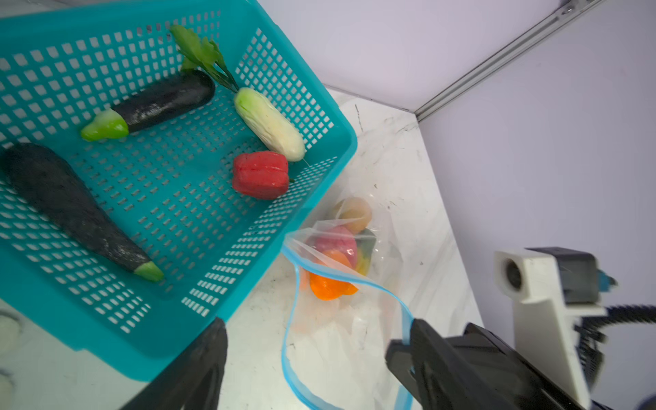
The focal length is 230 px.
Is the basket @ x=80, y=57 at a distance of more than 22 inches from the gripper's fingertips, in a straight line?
No.
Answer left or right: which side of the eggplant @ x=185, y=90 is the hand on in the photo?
Right.
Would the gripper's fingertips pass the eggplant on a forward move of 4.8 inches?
No.
